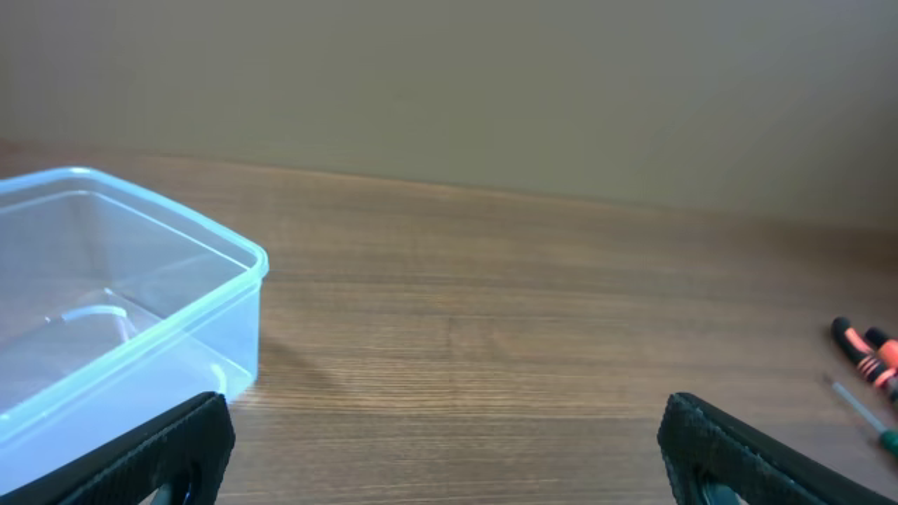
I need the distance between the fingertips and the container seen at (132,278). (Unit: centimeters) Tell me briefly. Distance is 33.6 centimeters.
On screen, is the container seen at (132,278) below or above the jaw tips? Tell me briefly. The container seen at (132,278) appears above the jaw tips in the camera image.
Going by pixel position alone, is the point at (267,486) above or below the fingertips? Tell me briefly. The point at (267,486) appears below the fingertips in the image.
